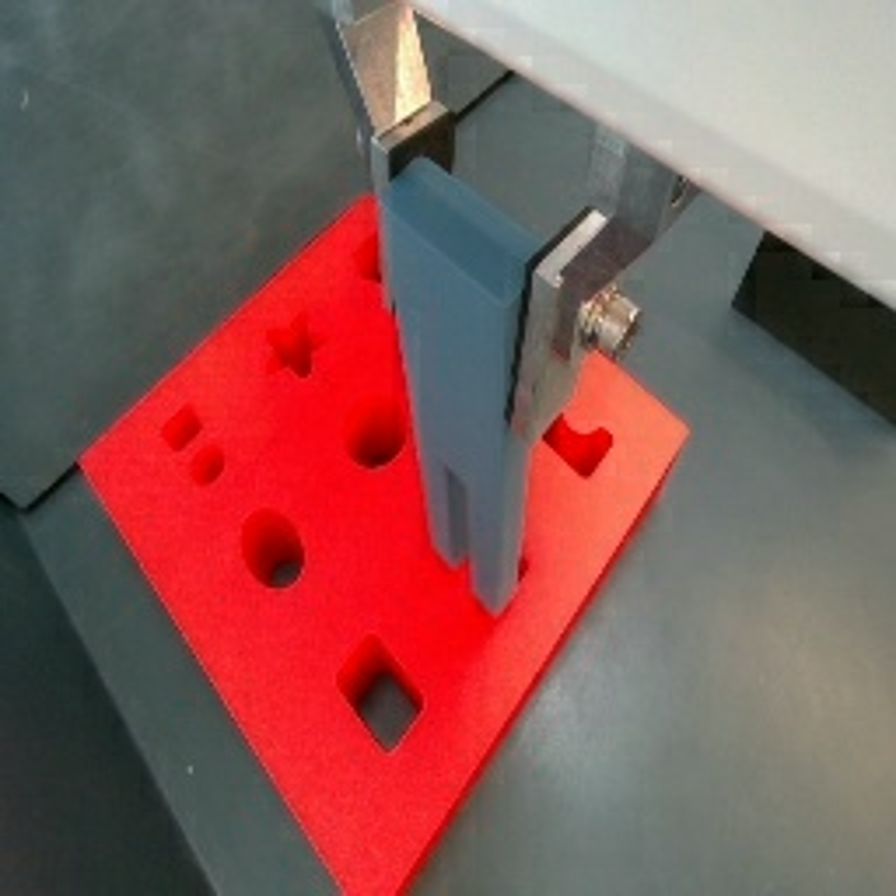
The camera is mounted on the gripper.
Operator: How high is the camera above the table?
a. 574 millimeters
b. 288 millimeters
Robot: b.
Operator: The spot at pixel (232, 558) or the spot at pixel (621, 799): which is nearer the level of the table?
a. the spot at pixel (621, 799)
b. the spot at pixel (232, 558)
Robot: a.
